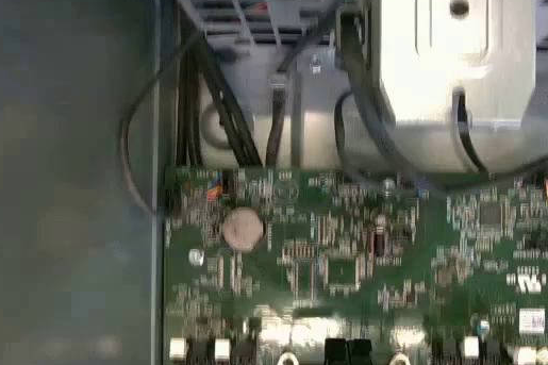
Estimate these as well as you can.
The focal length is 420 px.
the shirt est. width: not in the image
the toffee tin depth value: no toffee tin visible
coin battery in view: yes
